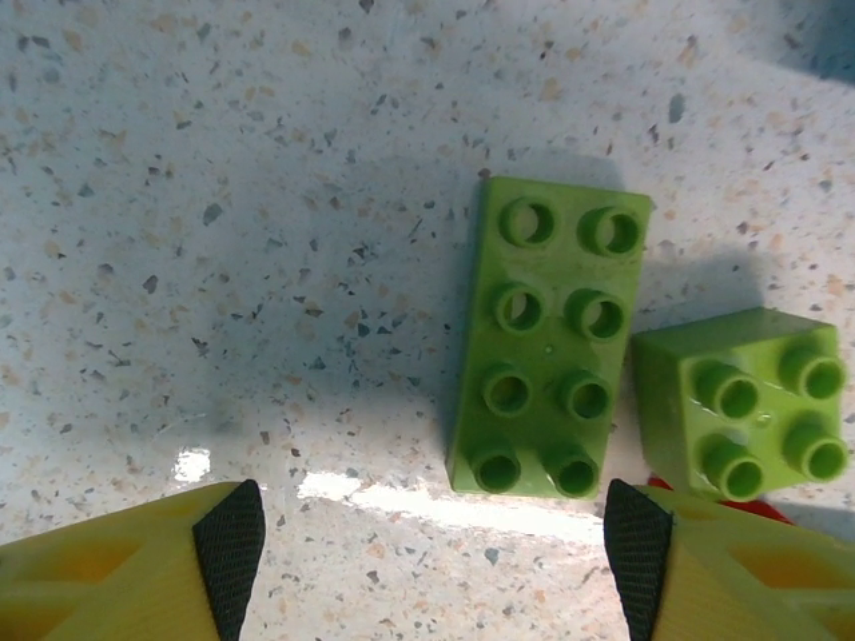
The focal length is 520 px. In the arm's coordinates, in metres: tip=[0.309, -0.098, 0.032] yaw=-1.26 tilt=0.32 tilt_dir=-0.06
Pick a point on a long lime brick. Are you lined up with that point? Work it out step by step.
Long lime brick: at (548, 353)
Going straight down, the gripper lands at: (423, 458)
Error right in the image: about 0.024 m
Error up in the image: about 0.026 m
Image right, in the arm's axes = (cos(yaw), sin(yaw)) = (cos(-1.26), sin(-1.26)) = (0.306, -0.952)
Image up, in the arm's axes = (-sin(yaw), cos(yaw)) = (0.952, 0.306)
Move = error right * image right + error up * image up = 0.024 * (0.306, -0.952) + 0.026 * (0.952, 0.306) = (0.032, -0.015) m
Goal = tip + move = (0.309, -0.098) + (0.032, -0.015) = (0.341, -0.113) m
Distance to move = sqrt(0.032^2 + (-0.015)^2) = 0.035 m
Lined up (within 0.02 m)? 0.035 >= 0.02, so no
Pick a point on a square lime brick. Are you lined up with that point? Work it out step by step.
Square lime brick: at (742, 407)
Going straight down, the gripper lands at: (423, 458)
Error right in the image: about 0.057 m
Error up in the image: about 0.017 m
Image right, in the arm's axes = (cos(yaw), sin(yaw)) = (cos(-1.26), sin(-1.26)) = (0.306, -0.952)
Image up, in the arm's axes = (-sin(yaw), cos(yaw)) = (0.952, 0.306)
Move = error right * image right + error up * image up = 0.057 * (0.306, -0.952) + 0.017 * (0.952, 0.306) = (0.034, -0.049) m
Goal = tip + move = (0.309, -0.098) + (0.034, -0.049) = (0.343, -0.147) m
Distance to move = sqrt(0.034^2 + (-0.049)^2) = 0.060 m
Lined up (within 0.02 m)? 0.060 >= 0.02, so no
